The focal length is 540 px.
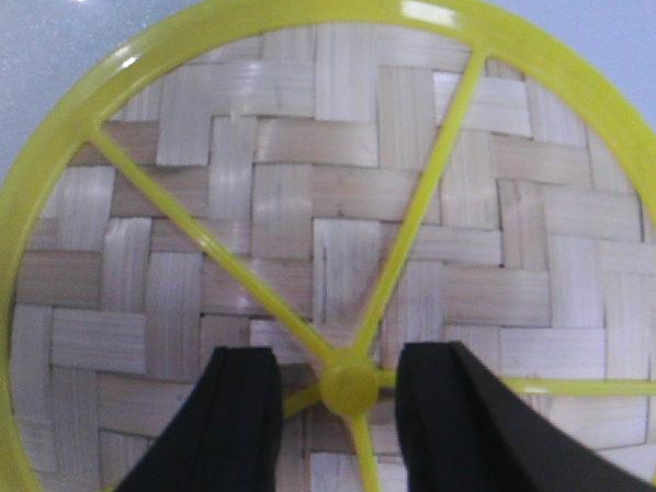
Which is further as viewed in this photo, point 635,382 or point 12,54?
point 12,54

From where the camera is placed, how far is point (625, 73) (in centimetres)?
17.9

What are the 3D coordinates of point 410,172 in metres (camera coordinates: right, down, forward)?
(0.022, -0.020, 0.144)

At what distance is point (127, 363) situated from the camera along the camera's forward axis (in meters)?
0.14

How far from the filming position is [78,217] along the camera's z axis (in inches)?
5.93

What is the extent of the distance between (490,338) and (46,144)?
13.3 cm

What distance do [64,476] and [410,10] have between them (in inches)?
6.41

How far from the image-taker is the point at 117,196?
0.15 metres

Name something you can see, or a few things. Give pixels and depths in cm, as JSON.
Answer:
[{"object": "hub", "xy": [348, 386], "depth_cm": 12.4}]

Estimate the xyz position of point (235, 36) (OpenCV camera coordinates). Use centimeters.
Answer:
(-2.6, -5.9, 15.2)

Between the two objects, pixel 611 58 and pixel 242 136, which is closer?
pixel 242 136

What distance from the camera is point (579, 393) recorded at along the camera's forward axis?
0.483 feet

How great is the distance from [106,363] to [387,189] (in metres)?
0.09

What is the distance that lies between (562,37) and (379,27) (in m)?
0.07

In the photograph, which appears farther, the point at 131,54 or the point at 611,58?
the point at 611,58

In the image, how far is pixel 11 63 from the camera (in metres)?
0.17

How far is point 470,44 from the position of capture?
15.3 cm

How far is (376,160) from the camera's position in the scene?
0.14m
